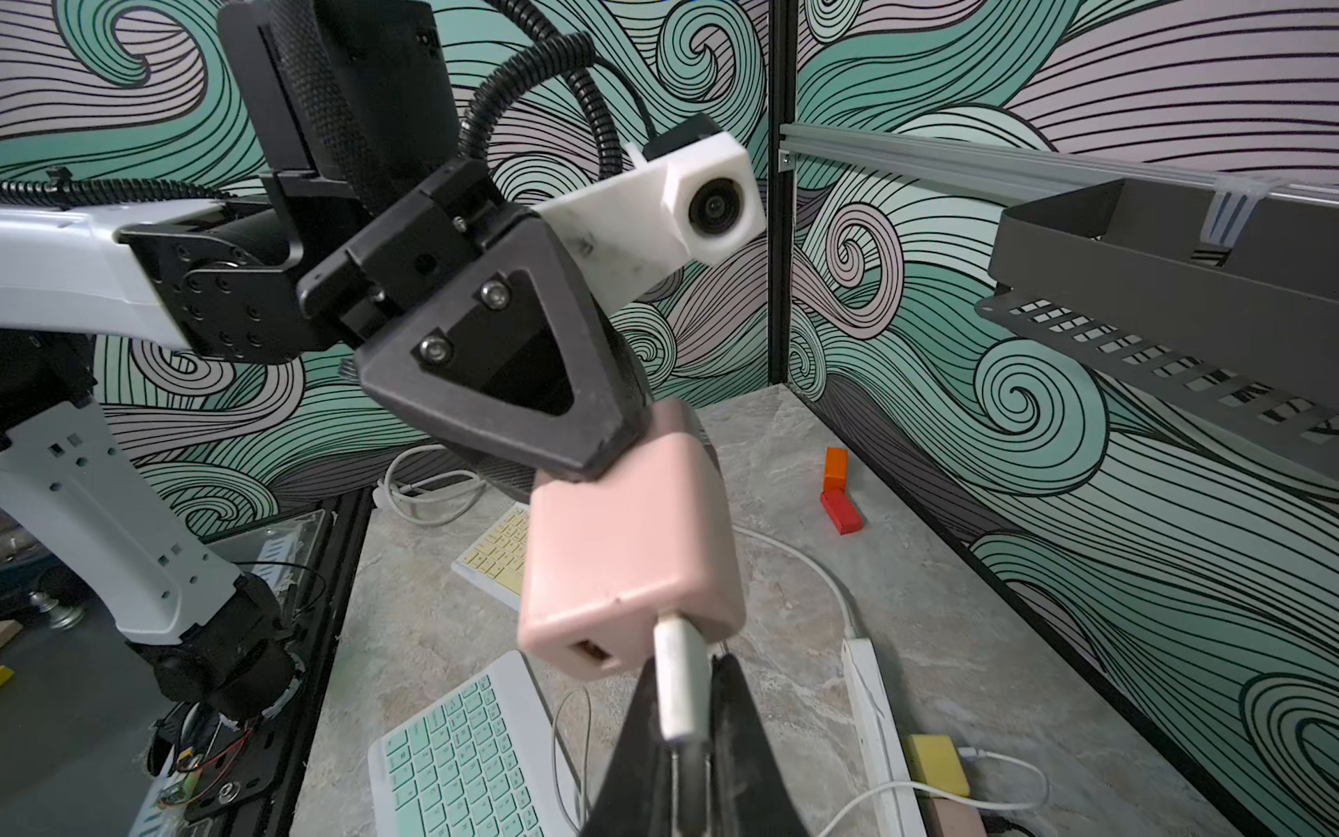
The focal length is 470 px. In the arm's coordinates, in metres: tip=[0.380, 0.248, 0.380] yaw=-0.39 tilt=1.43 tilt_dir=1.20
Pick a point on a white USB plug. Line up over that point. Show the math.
White USB plug: at (679, 681)
Spot straight below the gripper: (684, 682)
Error right in the image ~ 0.002 m
Error up in the image ~ -0.009 m
Image right, in the arm's axes = (cos(yaw), sin(yaw)) = (cos(-0.39), sin(-0.39)) = (0.925, -0.380)
Image up, in the arm's axes = (-sin(yaw), cos(yaw)) = (0.380, 0.925)
Move = error right * image right + error up * image up = 0.002 * (0.925, -0.380) + (-0.009) * (0.380, 0.925) = (-0.002, -0.009) m
Goal = tip + move = (0.380, 0.248) + (-0.002, -0.009) = (0.378, 0.239) m
Distance to move = sqrt((-0.002)**2 + (-0.009)**2) = 0.009 m
Already lined up (within 0.02 m)? 0.009 < 0.02, so yes
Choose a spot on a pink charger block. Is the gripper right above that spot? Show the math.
Pink charger block: at (630, 558)
Spot straight below the gripper: (684, 682)
Error right in the image ~ -0.007 m
Error up in the image ~ 0.010 m
Image right, in the arm's axes = (cos(yaw), sin(yaw)) = (cos(-0.39), sin(-0.39)) = (0.925, -0.380)
Image up, in the arm's axes = (-sin(yaw), cos(yaw)) = (0.380, 0.925)
Move = error right * image right + error up * image up = -0.007 * (0.925, -0.380) + 0.010 * (0.380, 0.925) = (-0.003, 0.012) m
Goal = tip + move = (0.380, 0.248) + (-0.003, 0.012) = (0.377, 0.260) m
Distance to move = sqrt((-0.003)**2 + 0.012**2) = 0.012 m
Lined up (within 0.02 m)? 0.012 < 0.02, so yes
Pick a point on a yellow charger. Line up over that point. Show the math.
Yellow charger: at (939, 765)
Spot straight below the gripper: (684, 682)
Error right in the image ~ 0.168 m
Error up in the image ~ 0.115 m, after correcting for the viewing angle (in raw pixels, the point is below the landing spot)
Image right, in the arm's axes = (cos(yaw), sin(yaw)) = (cos(-0.39), sin(-0.39)) = (0.925, -0.380)
Image up, in the arm's axes = (-sin(yaw), cos(yaw)) = (0.380, 0.925)
Move = error right * image right + error up * image up = 0.168 * (0.925, -0.380) + 0.115 * (0.380, 0.925) = (0.199, 0.043) m
Goal = tip + move = (0.380, 0.248) + (0.199, 0.043) = (0.579, 0.291) m
Distance to move = sqrt(0.199**2 + 0.043**2) = 0.204 m
Already lined up (within 0.02 m)? 0.204 >= 0.02, so no
